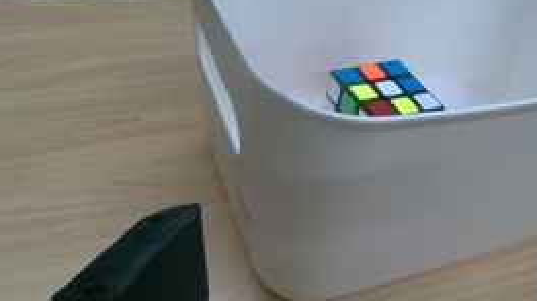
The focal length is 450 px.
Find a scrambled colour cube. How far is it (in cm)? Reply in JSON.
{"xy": [374, 89], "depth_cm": 28.3}
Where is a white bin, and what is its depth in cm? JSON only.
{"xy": [374, 197], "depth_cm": 17.3}
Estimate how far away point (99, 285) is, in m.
0.066
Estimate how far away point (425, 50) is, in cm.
35.5
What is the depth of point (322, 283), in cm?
23.0
